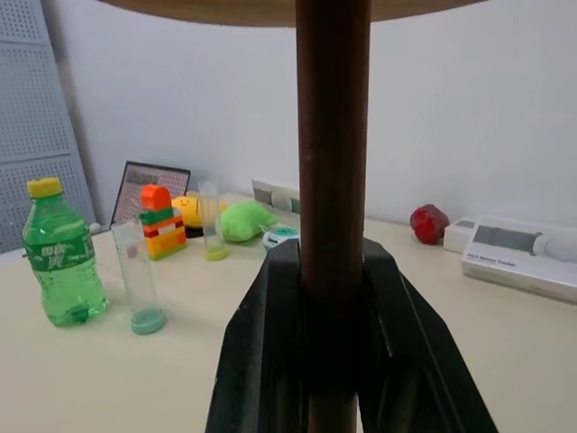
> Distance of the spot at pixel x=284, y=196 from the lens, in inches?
26.2 inches
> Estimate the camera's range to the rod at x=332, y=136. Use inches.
2.5 inches
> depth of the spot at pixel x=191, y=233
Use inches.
26.3 inches
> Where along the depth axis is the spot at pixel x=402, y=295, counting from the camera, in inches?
2.6 inches
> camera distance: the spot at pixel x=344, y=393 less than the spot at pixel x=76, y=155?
yes
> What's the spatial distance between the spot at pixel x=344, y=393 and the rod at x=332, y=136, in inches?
2.0 inches
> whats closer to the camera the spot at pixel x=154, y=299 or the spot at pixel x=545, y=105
the spot at pixel x=154, y=299
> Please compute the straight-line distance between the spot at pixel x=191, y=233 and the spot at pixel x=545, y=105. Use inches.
23.3 inches
